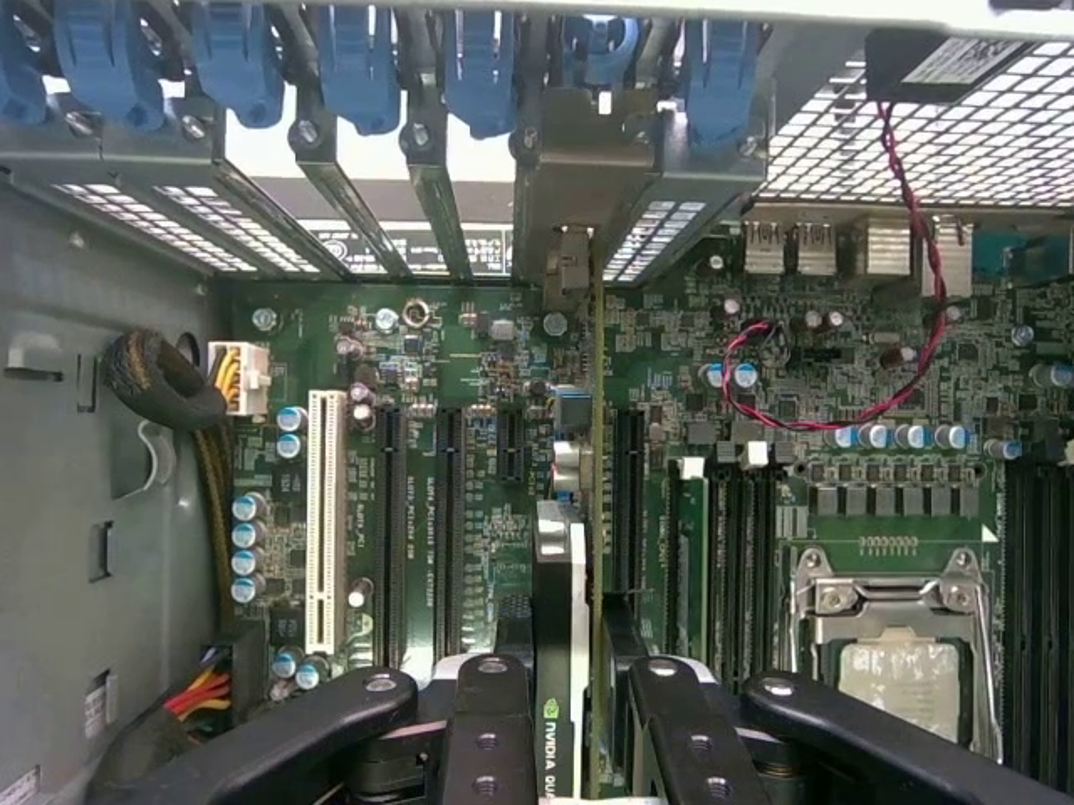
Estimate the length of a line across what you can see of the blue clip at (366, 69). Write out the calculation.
True size ≈ 1.2 cm
Edges: (321, 74), (395, 66)
Size in the image = sqrt((395 - 321)^2 + (74 - 66)^2) = 74 px
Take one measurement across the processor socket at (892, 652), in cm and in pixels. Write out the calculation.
True size ≈ 7.2 cm
Edges: (790, 651), (990, 654)
Size in the image = sqrt((990 - 790)^2 + (654 - 651)^2) = 200 px
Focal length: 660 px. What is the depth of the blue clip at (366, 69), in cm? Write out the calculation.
Depth = focal length * true size / size in the image = 660 * 1.2 / 74 = 10.7 cm
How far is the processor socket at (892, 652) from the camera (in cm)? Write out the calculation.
Depth = focal length * true size / size in the image = 660 * 7.2 / 200 = 23.8 cm
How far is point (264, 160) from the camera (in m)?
0.128
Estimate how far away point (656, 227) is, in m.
0.156
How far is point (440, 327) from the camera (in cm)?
22.9
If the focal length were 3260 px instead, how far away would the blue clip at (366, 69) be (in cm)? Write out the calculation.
Depth = focal length * true size / size in the image = 3260 * 1.2 / 74 = 52.9 cm
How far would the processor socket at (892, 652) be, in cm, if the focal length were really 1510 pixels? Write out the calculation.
Depth = focal length * true size / size in the image = 1510 * 7.2 / 200 = 54.4 cm
